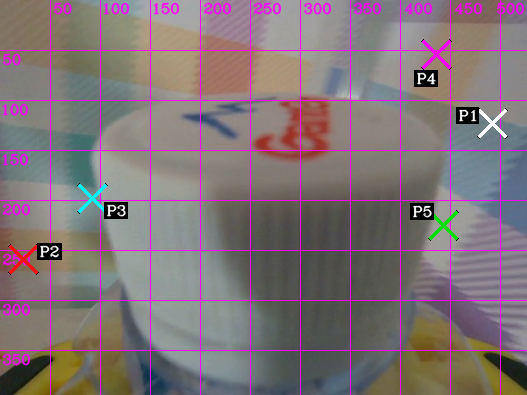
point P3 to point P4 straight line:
54.8 cm
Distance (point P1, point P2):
70.7 cm
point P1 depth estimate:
33.4 cm
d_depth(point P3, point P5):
15.5 cm
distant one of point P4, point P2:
point P2
